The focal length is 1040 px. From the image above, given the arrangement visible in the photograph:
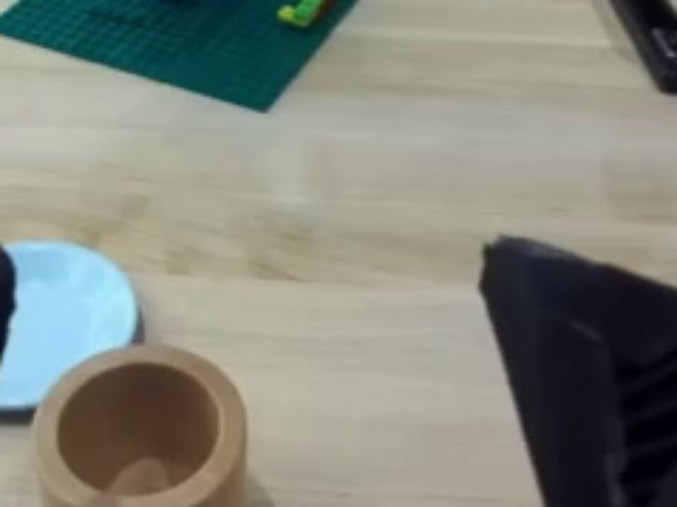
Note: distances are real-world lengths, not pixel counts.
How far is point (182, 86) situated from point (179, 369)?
0.230m

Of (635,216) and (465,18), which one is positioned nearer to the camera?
(635,216)

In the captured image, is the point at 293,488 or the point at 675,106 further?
the point at 675,106

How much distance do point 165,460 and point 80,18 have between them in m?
0.290

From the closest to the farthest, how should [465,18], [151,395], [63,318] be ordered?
[151,395]
[63,318]
[465,18]

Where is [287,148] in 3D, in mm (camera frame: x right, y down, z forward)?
(-23, -47, 464)

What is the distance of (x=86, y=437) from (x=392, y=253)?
0.542ft

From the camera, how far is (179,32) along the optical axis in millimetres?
522

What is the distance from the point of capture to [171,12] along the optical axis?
53.5 cm

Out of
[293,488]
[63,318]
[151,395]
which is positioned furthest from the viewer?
[63,318]

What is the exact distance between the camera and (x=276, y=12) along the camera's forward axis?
21.30 inches

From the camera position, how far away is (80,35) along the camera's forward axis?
0.516m

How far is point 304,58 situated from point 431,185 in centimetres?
10.9

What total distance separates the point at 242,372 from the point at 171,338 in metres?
0.031

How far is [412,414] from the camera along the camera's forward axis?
1.182 ft

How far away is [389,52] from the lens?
526 mm

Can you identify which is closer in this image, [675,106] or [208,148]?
[208,148]

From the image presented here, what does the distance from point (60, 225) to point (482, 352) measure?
6.87 inches

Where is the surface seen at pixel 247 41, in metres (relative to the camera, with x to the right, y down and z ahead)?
(-0.047, -0.109, 0.522)

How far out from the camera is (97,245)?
0.409m

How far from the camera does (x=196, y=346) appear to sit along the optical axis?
375 mm

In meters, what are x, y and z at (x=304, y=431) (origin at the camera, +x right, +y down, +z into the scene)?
(-0.012, 0.060, 0.352)

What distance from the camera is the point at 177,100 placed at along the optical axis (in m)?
0.484
